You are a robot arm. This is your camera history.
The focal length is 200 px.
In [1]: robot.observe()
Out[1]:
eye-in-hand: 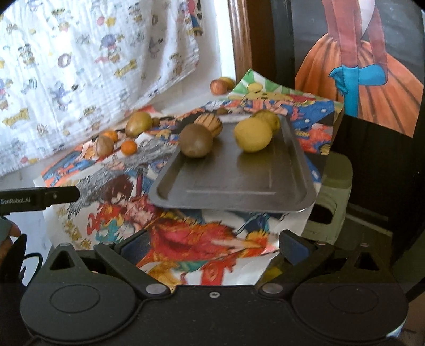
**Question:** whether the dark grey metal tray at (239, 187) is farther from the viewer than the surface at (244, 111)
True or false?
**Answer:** false

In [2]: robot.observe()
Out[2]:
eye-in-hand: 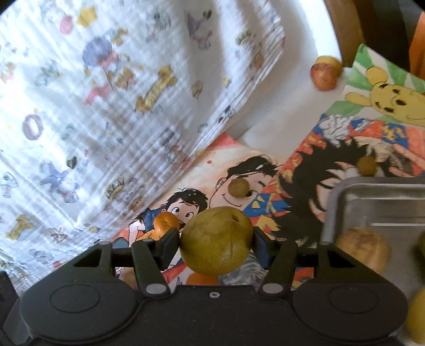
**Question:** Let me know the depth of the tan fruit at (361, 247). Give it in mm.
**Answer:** 114

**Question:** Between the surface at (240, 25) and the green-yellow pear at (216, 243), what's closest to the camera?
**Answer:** green-yellow pear at (216, 243)

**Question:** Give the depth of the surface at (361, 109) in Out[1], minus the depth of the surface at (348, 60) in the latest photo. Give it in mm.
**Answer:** 289

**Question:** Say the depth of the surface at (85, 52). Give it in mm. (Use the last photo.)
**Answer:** 161

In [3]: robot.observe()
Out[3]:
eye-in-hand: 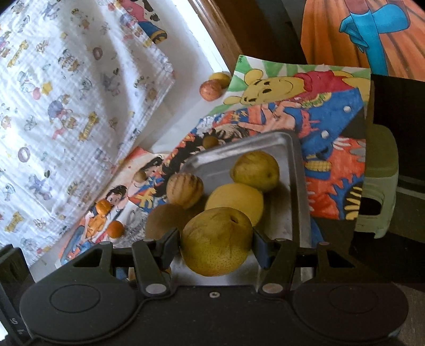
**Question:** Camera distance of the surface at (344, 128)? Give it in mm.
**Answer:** 215

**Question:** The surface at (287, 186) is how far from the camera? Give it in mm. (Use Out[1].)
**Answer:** 240

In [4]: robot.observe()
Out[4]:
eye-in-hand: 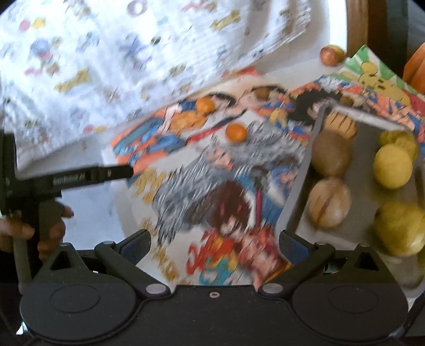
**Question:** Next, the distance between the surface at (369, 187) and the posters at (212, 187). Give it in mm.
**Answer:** 208

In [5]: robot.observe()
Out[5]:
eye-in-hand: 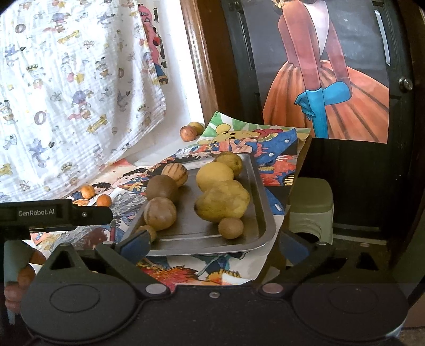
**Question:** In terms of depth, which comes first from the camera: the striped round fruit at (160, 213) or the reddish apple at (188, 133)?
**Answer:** striped round fruit

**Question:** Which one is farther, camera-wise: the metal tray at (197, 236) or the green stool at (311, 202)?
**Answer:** green stool

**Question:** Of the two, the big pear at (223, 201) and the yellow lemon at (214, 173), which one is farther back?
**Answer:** yellow lemon

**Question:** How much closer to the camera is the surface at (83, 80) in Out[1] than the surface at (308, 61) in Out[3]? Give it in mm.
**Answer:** 214

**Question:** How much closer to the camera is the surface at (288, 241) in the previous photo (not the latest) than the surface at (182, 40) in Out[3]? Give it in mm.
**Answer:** 388

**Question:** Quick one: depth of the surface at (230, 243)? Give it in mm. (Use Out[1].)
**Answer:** 185

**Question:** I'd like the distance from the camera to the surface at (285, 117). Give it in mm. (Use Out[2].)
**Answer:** 347

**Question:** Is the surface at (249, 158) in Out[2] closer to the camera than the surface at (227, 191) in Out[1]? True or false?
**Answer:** false

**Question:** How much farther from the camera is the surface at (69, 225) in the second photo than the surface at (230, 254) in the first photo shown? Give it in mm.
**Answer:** 63

